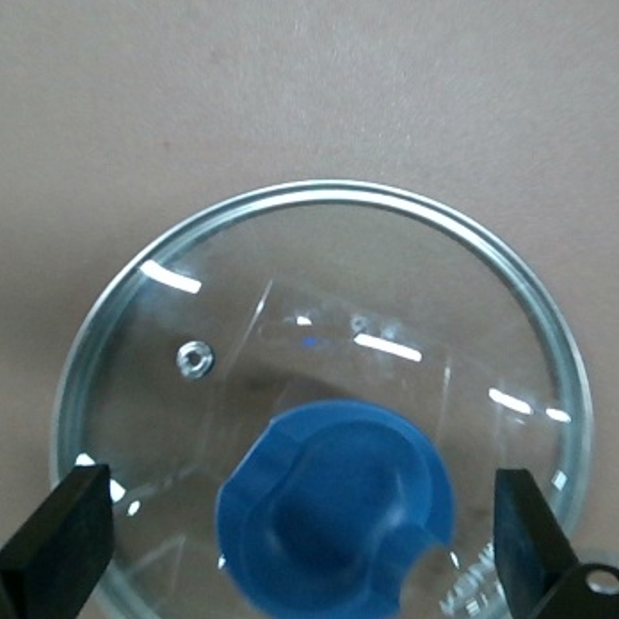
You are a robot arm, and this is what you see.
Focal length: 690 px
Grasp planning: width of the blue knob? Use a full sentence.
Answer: The width across the blue knob works out to 5.1 centimeters.
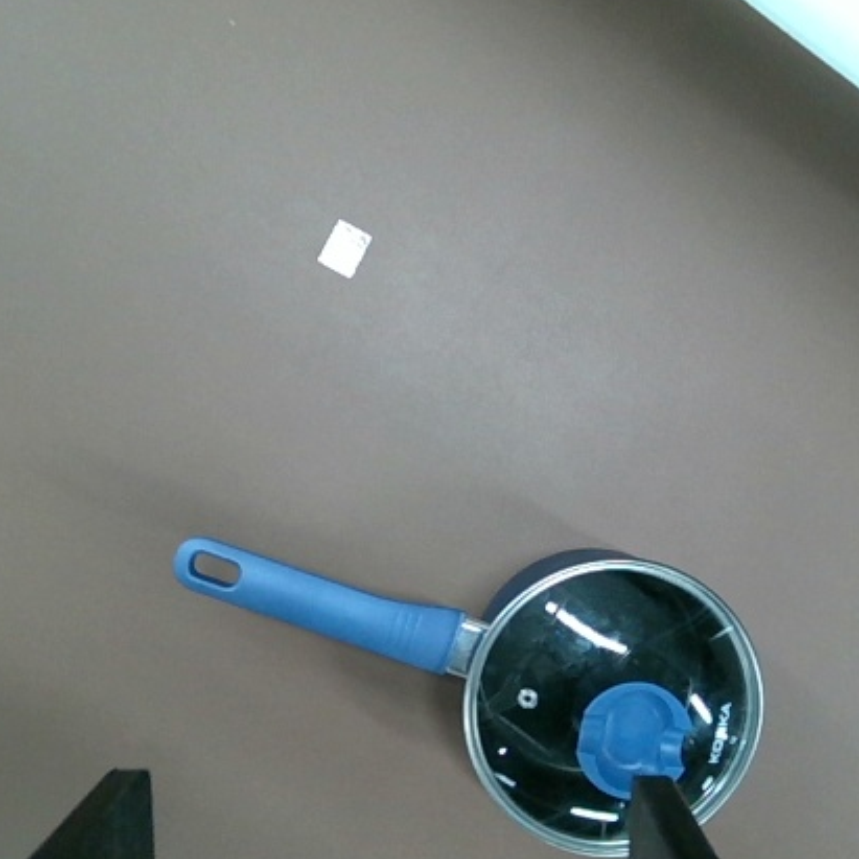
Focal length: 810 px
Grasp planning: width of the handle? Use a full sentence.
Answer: The width across the handle works out to 2.9 centimeters.
